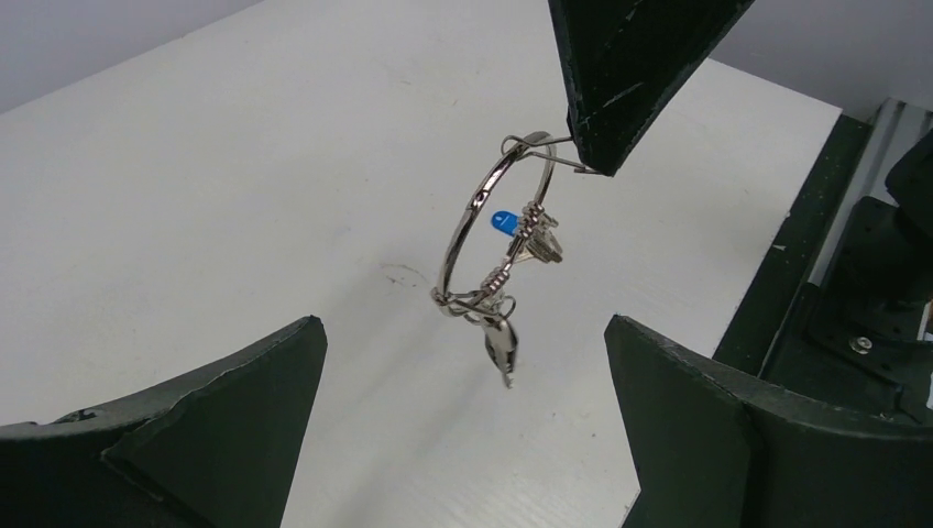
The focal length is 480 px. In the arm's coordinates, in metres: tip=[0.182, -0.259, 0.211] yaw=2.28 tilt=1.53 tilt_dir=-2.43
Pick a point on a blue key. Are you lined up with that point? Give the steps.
Blue key: pixel (503, 219)
Spot straight below the gripper: (462, 481)
Offset right in the image ≈ 0.031 m
Offset up in the image ≈ 0.217 m
Image right, in the arm's axes = (cos(yaw), sin(yaw)) = (cos(2.28), sin(2.28)) = (-0.651, 0.759)
Image up, in the arm's axes = (-sin(yaw), cos(yaw)) = (-0.759, -0.651)
Move = offset right × image right + offset up × image up = 0.031 × (-0.651, 0.759) + 0.217 × (-0.759, -0.651) = (-0.185, -0.118) m
New position = tip + move = (0.182, -0.259) + (-0.185, -0.118) = (-0.003, -0.377) m
Distance to move = √((-0.185)² + (-0.118)²) = 0.219 m
Lined up (within 0.02 m)? 0.219 ≥ 0.02, so no
